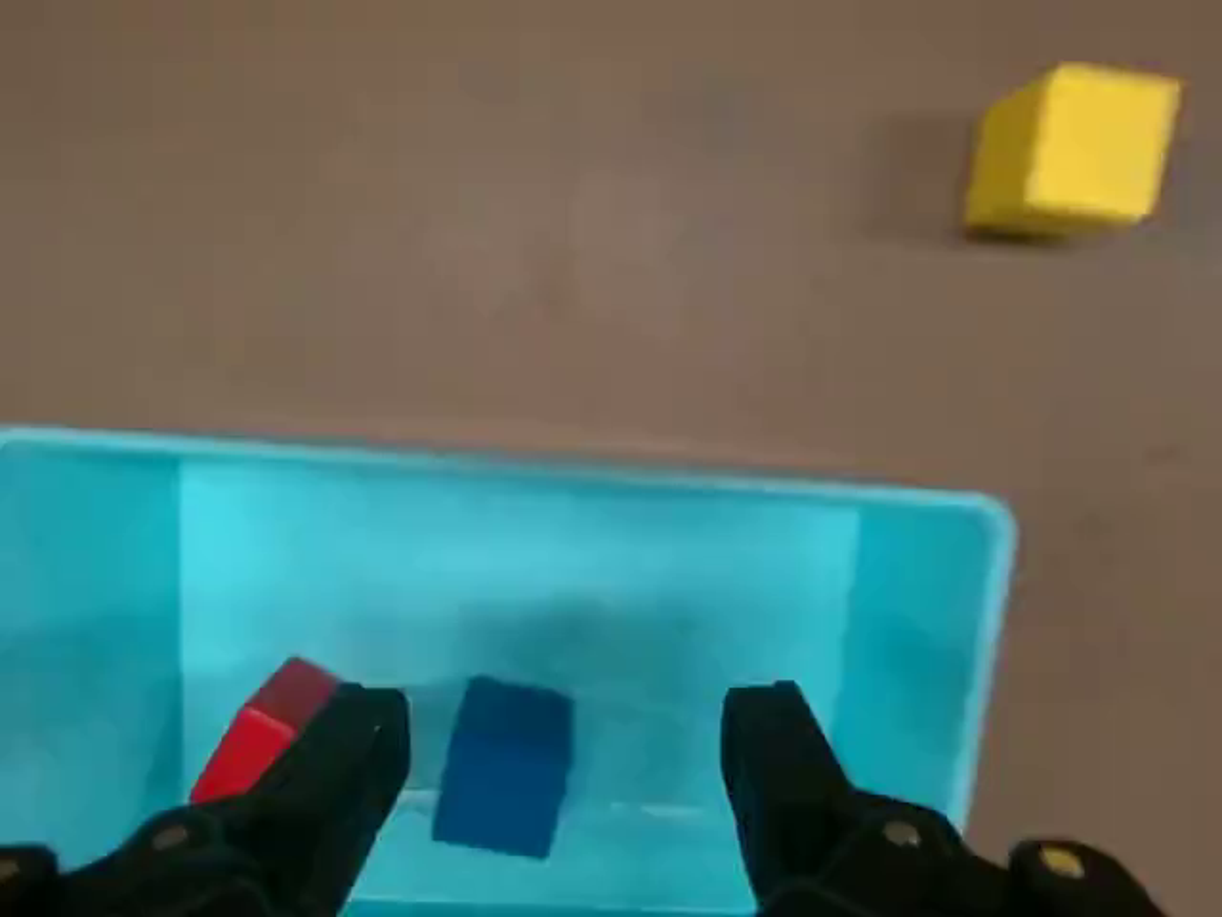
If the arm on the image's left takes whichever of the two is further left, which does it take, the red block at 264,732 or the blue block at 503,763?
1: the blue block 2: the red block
2: the red block
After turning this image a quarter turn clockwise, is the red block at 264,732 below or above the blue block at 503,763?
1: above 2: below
1: above
